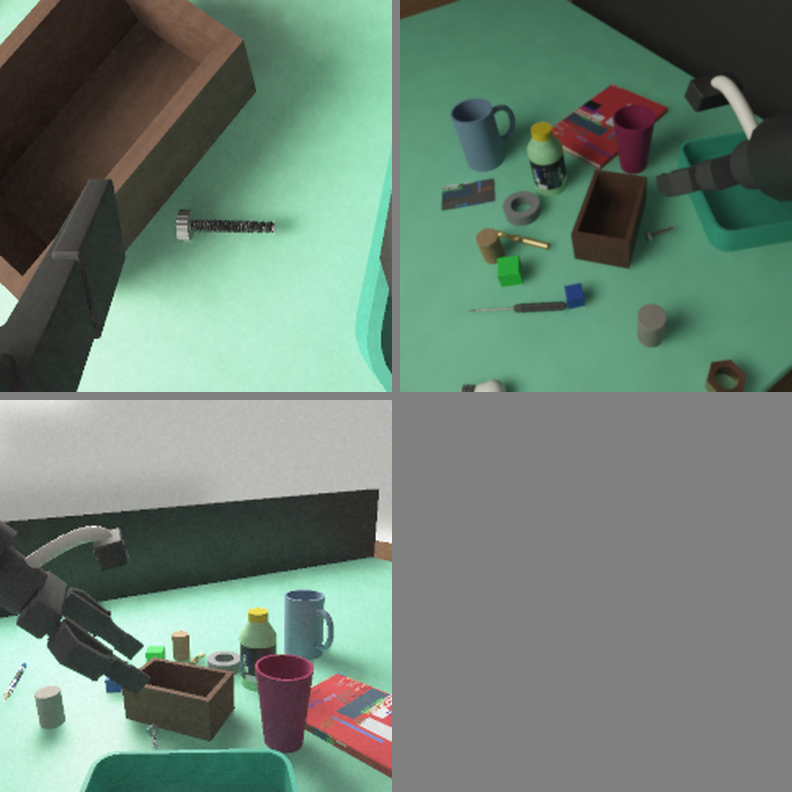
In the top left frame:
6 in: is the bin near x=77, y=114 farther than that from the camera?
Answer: yes
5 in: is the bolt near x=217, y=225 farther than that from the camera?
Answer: yes
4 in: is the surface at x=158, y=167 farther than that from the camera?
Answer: yes
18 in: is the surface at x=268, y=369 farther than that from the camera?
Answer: no
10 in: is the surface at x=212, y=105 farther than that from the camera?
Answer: no
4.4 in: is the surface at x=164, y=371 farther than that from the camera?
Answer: yes
